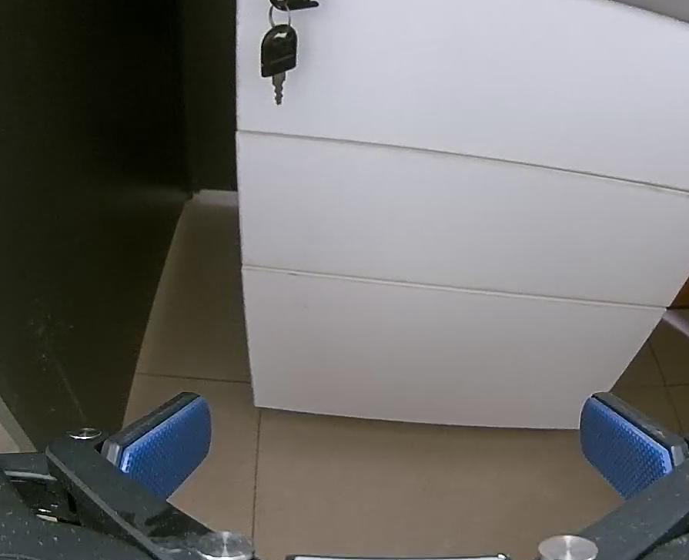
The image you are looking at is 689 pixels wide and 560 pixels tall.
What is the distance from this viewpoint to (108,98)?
1.776ft

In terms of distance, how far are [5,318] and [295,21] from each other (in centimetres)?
28.5

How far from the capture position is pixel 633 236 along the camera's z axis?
17.03 inches

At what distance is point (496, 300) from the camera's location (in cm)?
50.0

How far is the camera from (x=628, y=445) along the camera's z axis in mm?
106

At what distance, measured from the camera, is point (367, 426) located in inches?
28.42

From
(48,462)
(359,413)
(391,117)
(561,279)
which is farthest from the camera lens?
(359,413)

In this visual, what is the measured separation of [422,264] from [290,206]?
0.391 feet

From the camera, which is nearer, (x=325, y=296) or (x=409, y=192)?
(x=409, y=192)

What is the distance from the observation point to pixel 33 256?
1.348 feet

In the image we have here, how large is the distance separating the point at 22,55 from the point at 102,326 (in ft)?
1.06

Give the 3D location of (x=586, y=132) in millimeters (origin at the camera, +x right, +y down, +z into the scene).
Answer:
(166, -102, 366)

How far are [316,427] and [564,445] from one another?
33.1cm

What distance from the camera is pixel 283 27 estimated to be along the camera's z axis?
0.31m

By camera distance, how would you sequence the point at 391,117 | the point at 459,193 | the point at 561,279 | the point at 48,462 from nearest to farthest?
1. the point at 48,462
2. the point at 391,117
3. the point at 459,193
4. the point at 561,279

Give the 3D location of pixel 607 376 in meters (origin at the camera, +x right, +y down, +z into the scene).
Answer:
(0.286, 0.108, 0.582)

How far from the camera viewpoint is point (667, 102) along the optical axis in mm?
339

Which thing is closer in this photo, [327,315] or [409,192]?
[409,192]

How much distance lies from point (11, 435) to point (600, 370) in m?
0.57

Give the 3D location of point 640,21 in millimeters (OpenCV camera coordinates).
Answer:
(181, -161, 300)

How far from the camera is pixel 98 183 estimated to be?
549mm

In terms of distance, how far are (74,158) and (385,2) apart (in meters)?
0.32

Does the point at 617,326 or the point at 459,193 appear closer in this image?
the point at 459,193
